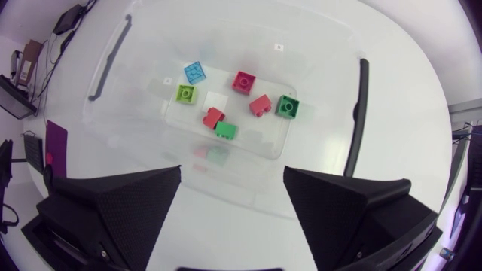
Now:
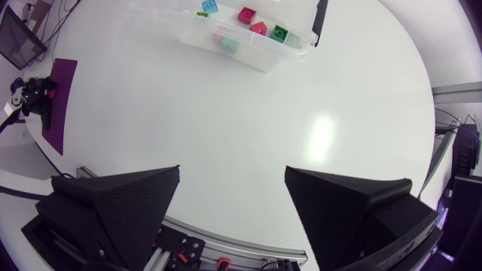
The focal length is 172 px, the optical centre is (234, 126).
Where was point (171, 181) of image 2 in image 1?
on the gripper
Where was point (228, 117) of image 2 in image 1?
[235, 213]
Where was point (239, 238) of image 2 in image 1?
out of view
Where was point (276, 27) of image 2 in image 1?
[284, 98]
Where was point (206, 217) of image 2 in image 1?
out of view
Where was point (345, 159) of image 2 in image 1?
hidden
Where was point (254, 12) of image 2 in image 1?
[252, 78]
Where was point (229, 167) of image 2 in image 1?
[241, 255]
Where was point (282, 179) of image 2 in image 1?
[295, 258]
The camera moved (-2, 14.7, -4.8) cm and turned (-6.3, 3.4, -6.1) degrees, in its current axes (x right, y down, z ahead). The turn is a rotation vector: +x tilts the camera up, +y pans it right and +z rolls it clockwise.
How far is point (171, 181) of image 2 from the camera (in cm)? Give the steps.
Match in image 1: it moves with the camera, so can't triangulate
Depth ≈ 9.1 cm
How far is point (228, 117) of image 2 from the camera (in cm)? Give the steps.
Match in image 1: (235, 213)
Lens distortion: too large to triangulate
Depth ≈ 35.4 cm
